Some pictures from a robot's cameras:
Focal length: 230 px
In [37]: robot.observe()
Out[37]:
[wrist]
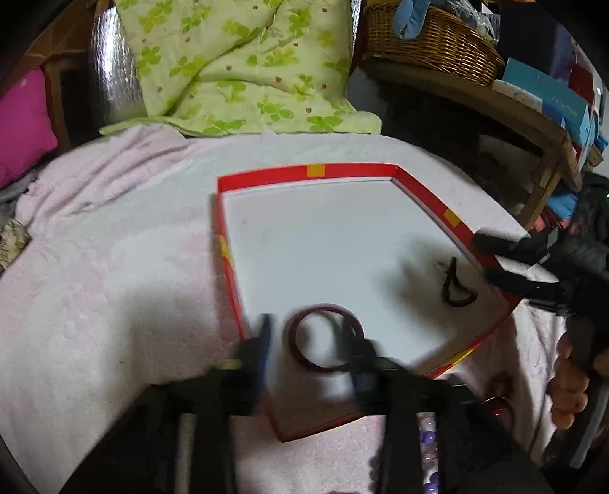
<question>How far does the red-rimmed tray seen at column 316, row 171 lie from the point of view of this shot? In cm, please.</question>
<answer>28.9cm</answer>
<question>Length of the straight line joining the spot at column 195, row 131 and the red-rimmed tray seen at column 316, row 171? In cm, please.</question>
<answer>37.6cm</answer>
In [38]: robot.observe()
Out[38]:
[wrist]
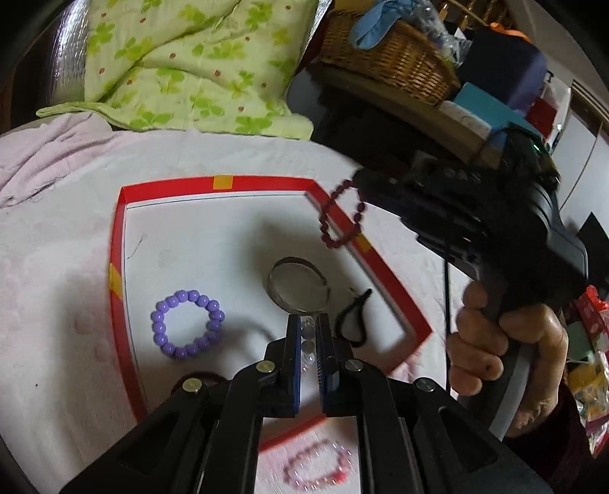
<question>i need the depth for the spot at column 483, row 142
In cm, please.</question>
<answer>32.1cm</answer>
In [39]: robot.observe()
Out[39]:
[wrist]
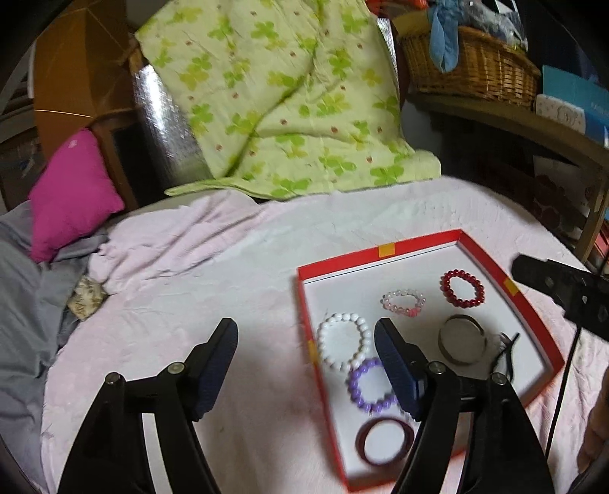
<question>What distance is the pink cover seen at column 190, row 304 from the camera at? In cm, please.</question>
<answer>33.4cm</answer>
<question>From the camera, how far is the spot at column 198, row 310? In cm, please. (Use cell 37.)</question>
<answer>17.1cm</answer>
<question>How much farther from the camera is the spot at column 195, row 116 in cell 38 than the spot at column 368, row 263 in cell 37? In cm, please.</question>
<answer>24.4cm</answer>
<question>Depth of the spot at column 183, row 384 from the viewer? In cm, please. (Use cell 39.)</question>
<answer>6.6cm</answer>
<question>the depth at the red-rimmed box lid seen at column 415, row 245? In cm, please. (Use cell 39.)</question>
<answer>31.0cm</answer>
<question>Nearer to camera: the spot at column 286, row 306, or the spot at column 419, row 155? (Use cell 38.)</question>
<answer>the spot at column 286, row 306</answer>
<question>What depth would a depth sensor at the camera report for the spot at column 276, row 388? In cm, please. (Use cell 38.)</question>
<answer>7.0cm</answer>
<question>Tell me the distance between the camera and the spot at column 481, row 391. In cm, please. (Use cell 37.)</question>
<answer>12.8cm</answer>
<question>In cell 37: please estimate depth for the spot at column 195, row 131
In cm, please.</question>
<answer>45.3cm</answer>
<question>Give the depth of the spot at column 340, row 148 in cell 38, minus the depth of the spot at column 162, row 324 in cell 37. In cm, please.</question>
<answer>83.7cm</answer>
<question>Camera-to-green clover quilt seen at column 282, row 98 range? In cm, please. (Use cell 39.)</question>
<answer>63.5cm</answer>
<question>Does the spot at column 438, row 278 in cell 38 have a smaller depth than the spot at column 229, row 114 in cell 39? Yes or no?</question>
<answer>yes</answer>
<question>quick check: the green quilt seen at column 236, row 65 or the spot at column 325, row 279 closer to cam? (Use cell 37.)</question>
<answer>the spot at column 325, row 279</answer>
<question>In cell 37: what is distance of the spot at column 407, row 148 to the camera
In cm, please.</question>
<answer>51.8cm</answer>
